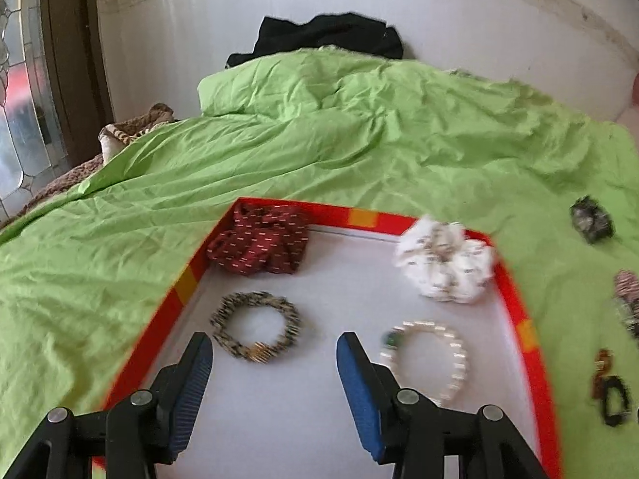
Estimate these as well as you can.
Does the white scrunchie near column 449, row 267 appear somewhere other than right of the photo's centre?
no
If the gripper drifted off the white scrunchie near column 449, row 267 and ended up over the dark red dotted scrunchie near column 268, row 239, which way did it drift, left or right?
left
